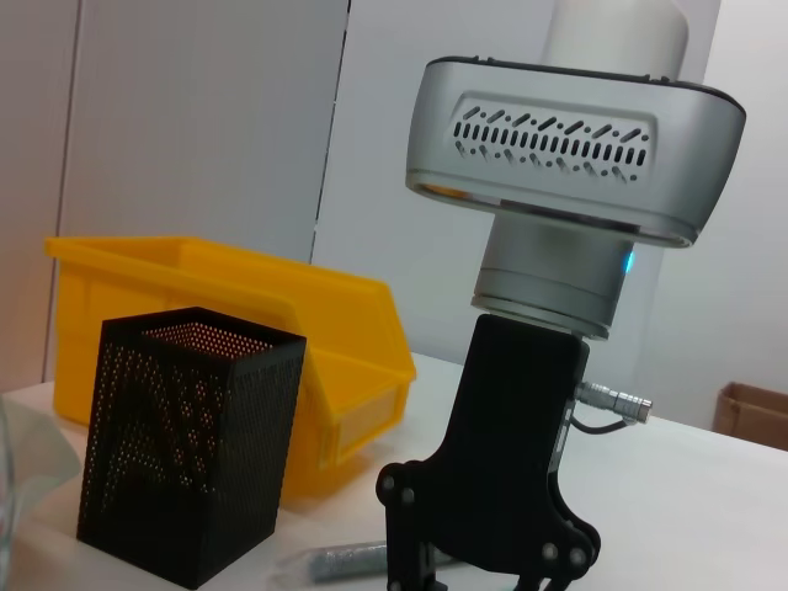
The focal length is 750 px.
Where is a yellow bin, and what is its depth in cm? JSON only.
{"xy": [360, 372], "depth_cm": 55.1}
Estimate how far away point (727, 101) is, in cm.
20.9
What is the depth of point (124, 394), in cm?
34.4
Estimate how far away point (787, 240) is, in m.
2.515
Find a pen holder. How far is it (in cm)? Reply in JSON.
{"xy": [195, 394], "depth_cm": 33.1}
